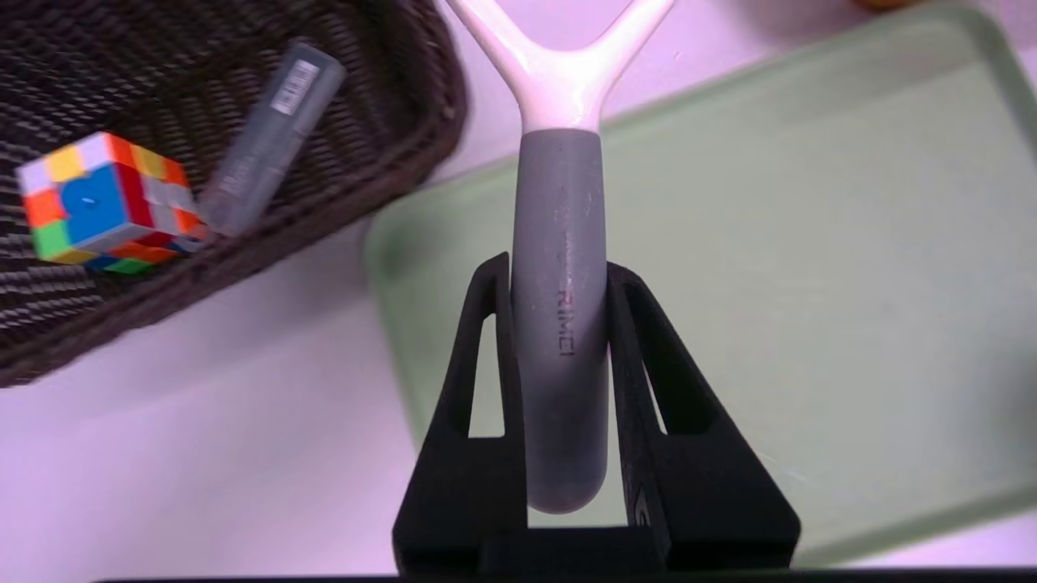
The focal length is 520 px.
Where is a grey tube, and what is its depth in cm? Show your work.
Pixel: (271, 138)
Edges: (214, 231), (322, 53)
Size in the image = sqrt((322 - 214)**2 + (231 - 53)**2) = 208 px
Real size ~ 12.7 cm
Depth = focal length * real size / size in the image = 520 * 12.7 / 208 = 31.8 cm
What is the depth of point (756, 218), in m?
0.298
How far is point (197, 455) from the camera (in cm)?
33.2
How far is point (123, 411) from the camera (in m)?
0.344
